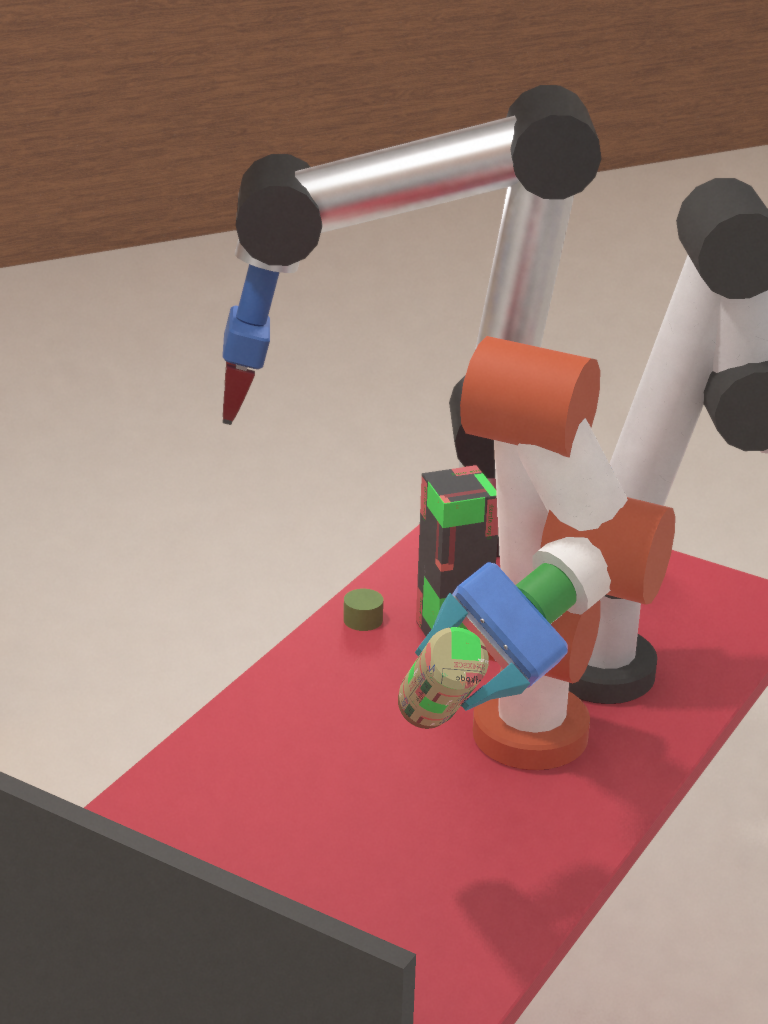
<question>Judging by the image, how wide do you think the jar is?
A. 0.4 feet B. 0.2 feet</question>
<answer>B. 0.2 feet</answer>
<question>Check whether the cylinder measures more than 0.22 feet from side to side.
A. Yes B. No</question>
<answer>B. No</answer>
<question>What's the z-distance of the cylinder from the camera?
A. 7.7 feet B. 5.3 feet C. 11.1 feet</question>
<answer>A. 7.7 feet</answer>
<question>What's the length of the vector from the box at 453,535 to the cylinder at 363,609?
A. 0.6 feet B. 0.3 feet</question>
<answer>A. 0.6 feet</answer>
